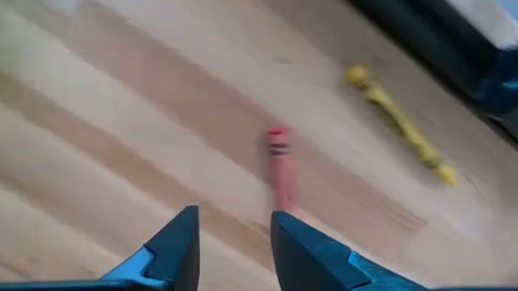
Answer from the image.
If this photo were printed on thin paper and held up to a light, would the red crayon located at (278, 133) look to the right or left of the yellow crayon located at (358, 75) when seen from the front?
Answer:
Left
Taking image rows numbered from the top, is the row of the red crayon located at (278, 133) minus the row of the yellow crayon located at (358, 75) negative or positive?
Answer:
Positive
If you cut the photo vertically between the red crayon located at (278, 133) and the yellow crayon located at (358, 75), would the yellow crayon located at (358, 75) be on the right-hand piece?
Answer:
Yes
